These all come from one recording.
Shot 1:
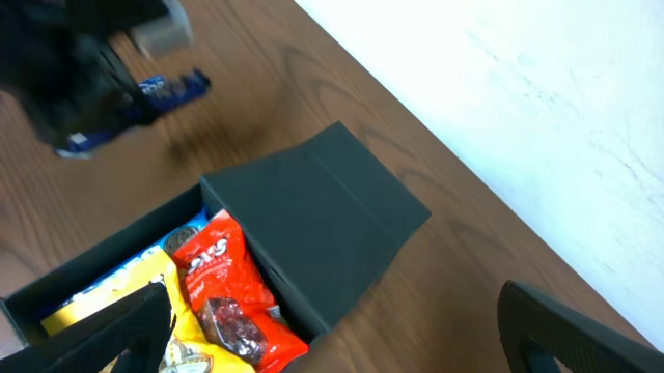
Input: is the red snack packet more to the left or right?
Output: left
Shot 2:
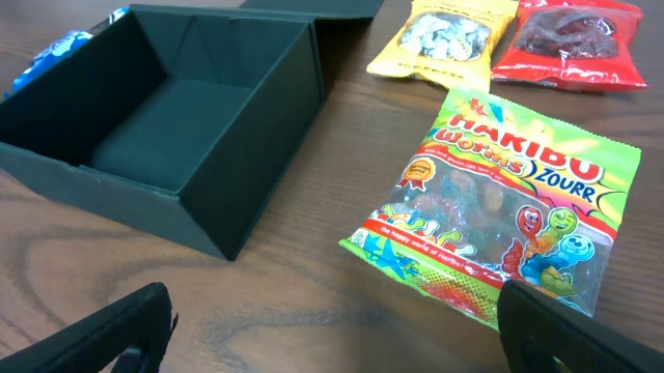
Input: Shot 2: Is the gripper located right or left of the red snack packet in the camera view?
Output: left
